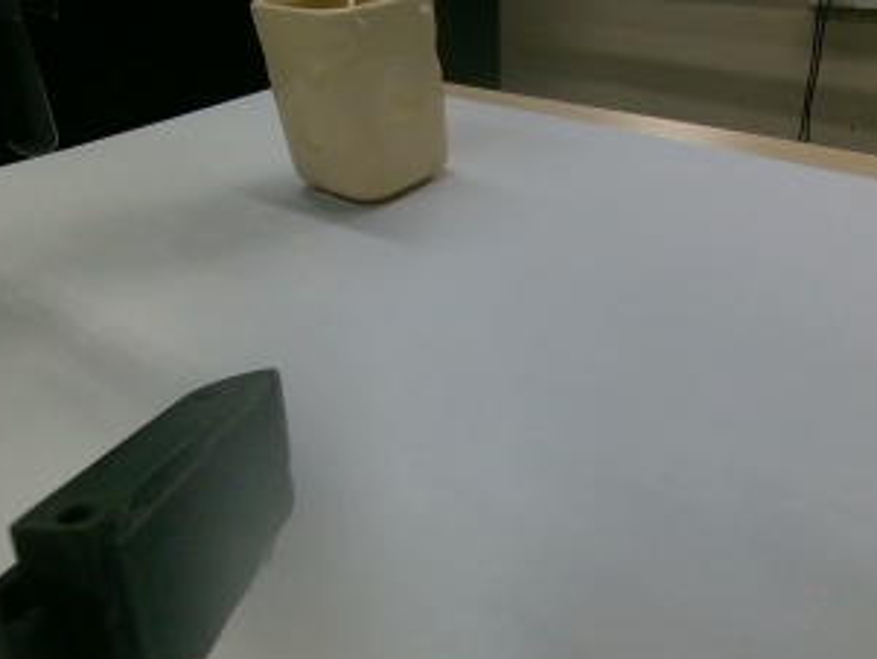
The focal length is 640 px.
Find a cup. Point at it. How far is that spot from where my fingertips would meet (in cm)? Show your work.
Where the fingertips would meet: at (585, 385), depth: about 11.2 cm
Cup: at (348, 51), depth: about 33.1 cm
Ahead = object depth - fingertip depth = 33.1 - 11.2 = 21.9 cm
Right of the fingertips: about -10.7 cm
Down from the fingertips: about -16.3 cm
Distance = sqrt(ahead^2 + right^2 + down^2) = sqrt(21.9^2 + (-10.7)^2 + (-16.3)^2) = 29.3 cm
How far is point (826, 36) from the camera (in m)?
1.266
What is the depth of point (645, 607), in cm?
17.0
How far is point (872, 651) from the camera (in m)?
0.157
